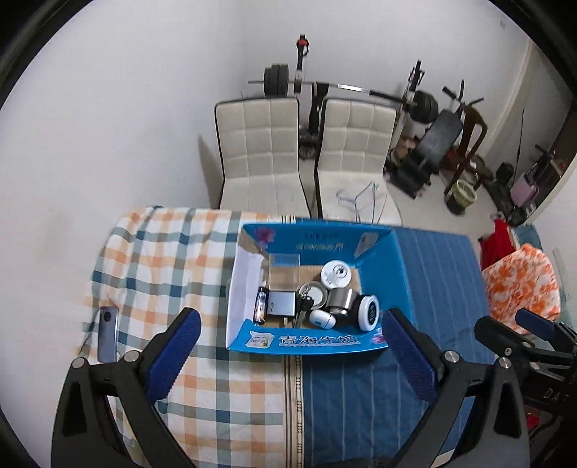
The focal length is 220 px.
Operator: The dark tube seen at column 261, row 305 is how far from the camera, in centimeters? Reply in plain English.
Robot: From where the picture was taken, the dark tube seen at column 261, row 305 is about 44.9cm away.
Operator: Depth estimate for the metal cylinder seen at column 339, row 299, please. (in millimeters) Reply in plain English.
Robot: In camera coordinates, the metal cylinder seen at column 339, row 299 has a depth of 420mm.
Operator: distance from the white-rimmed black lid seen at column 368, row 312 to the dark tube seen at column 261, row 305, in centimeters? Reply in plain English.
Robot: Measured point to point, the white-rimmed black lid seen at column 368, row 312 and the dark tube seen at column 261, row 305 are 21.9cm apart.
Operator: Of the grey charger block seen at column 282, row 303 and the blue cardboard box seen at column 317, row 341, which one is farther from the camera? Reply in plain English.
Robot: Between the blue cardboard box seen at column 317, row 341 and the grey charger block seen at column 282, row 303, the more distant from the lens is the grey charger block.
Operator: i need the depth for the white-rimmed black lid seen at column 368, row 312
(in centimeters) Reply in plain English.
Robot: From the lens, the white-rimmed black lid seen at column 368, row 312 is about 38.9cm away.
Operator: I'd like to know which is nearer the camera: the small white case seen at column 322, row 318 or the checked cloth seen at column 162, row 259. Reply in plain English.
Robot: Weighing the small white case seen at column 322, row 318 against the checked cloth seen at column 162, row 259 for camera distance, the nearer is the small white case.
